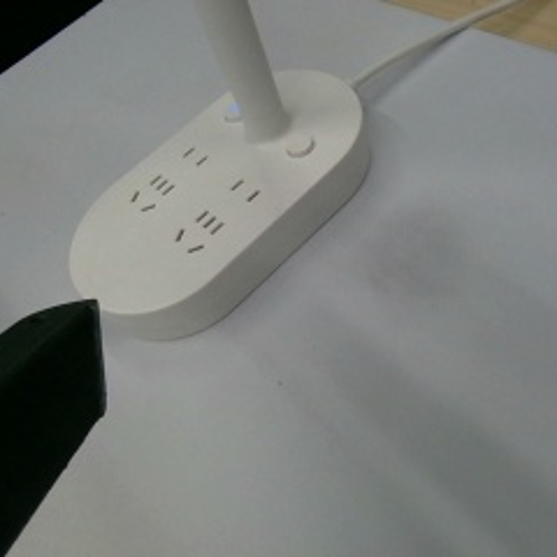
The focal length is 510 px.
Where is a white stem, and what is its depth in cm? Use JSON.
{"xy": [242, 63], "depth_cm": 23.0}
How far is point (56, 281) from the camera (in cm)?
29.8
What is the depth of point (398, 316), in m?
0.229
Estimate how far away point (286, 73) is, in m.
0.297
